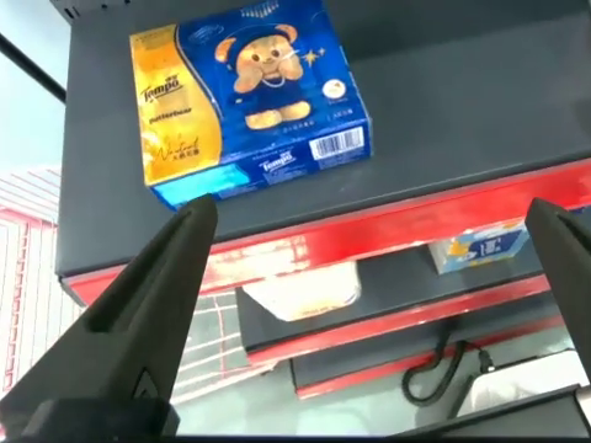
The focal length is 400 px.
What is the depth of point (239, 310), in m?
0.716
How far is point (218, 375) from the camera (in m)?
1.138
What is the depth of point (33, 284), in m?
0.745
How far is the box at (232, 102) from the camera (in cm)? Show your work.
Physical span ≈ 15.4 cm
Edges: (140, 126), (350, 72)
Span in pixels = √((350 − 140)² + (126 − 72)²) = 217 px
Distance from the camera = focal length × physical span / span in pixels = 400 × 15.4 / 217 = 28.4 cm
